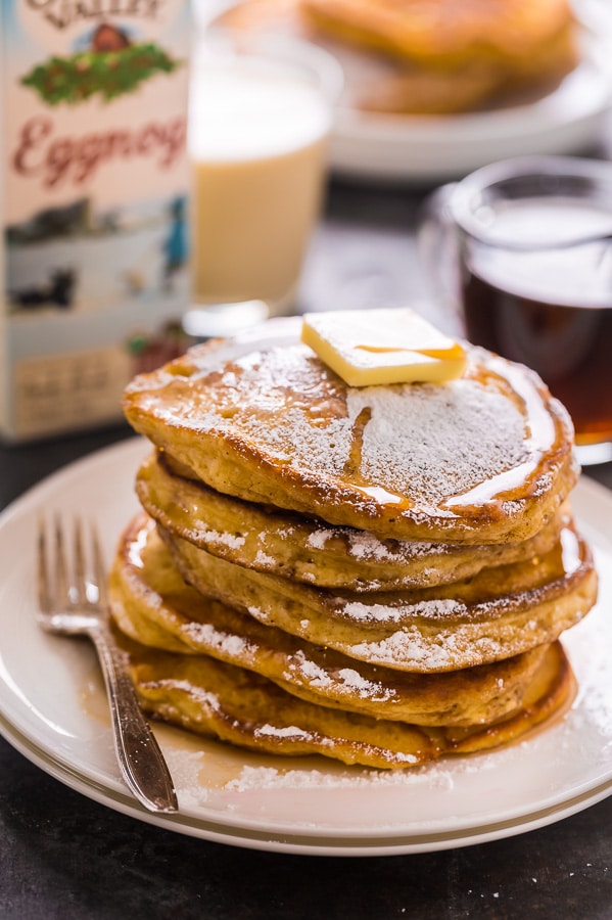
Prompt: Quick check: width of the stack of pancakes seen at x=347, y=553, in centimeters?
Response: 13.4 cm

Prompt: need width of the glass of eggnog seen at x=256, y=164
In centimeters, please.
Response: 6.1 cm

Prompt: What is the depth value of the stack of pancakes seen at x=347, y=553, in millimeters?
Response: 525 mm

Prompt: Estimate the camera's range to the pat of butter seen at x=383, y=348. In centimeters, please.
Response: 57.2 cm

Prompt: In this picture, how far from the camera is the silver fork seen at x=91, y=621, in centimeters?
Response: 59.0 cm

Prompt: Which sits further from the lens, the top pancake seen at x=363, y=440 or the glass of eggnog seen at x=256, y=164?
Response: The glass of eggnog

